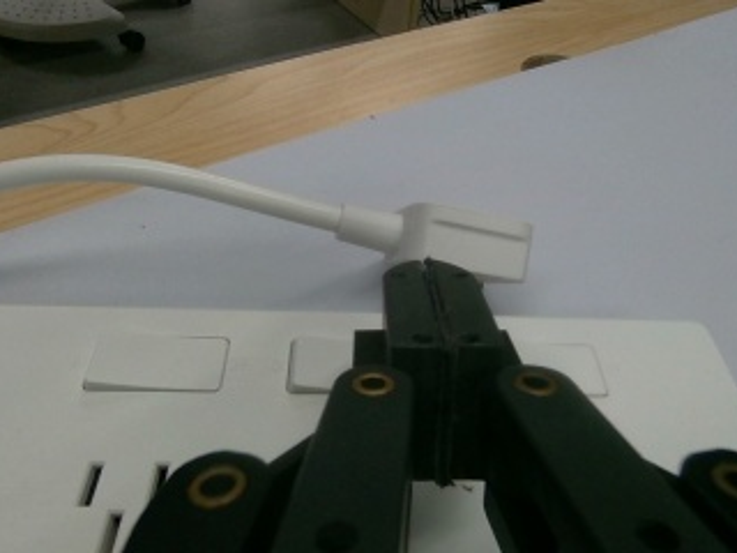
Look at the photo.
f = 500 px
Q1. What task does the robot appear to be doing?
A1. handling a plug at a power strip

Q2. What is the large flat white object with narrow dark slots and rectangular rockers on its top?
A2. a power strip

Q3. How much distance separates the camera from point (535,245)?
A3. ~17.8 centimeters

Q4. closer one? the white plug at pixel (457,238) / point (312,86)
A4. the white plug at pixel (457,238)

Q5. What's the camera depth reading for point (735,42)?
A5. ~29.3 centimeters

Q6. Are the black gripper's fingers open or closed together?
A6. closed together

